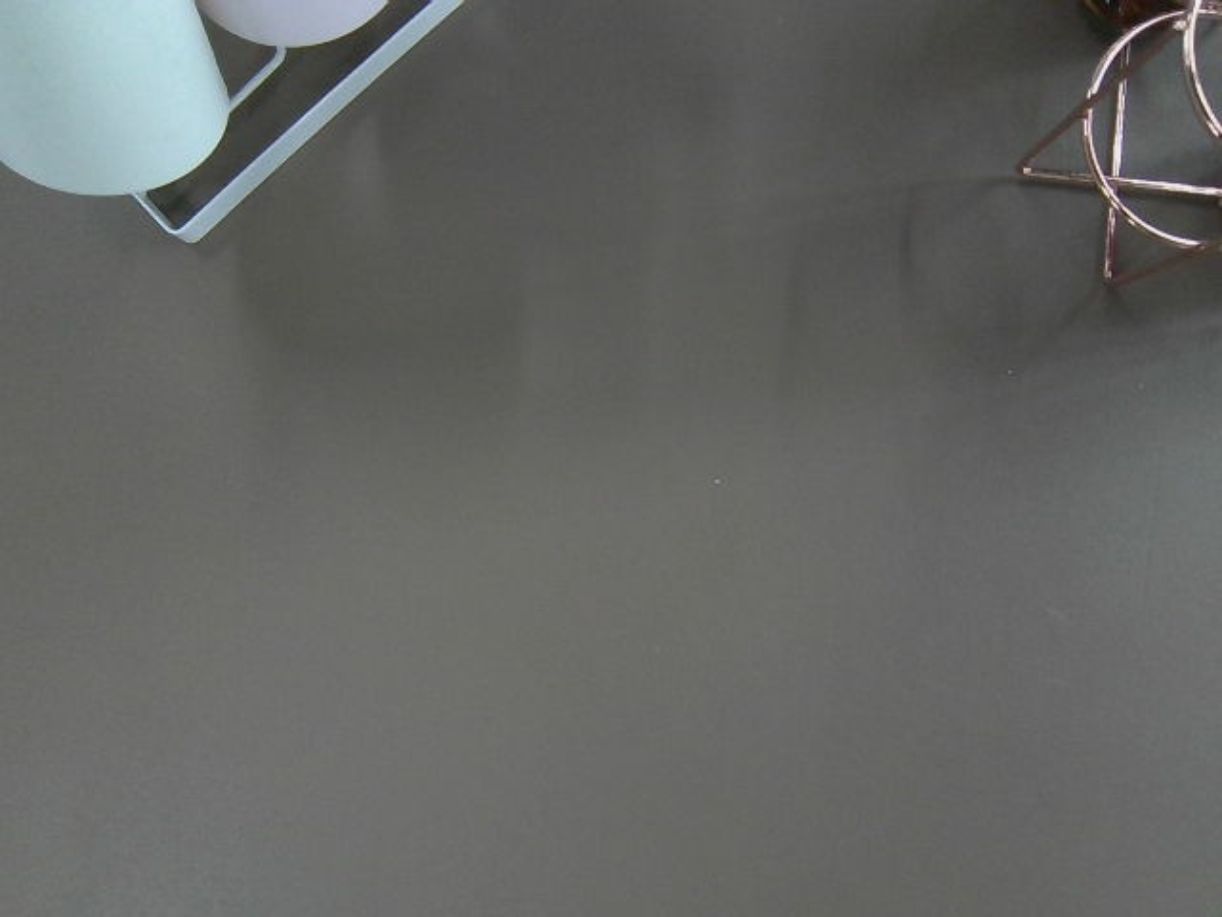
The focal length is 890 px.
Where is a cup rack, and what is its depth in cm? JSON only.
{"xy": [298, 86], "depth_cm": 37.6}
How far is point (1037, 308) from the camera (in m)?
0.37
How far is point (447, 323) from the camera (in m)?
0.38
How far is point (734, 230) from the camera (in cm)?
37.5
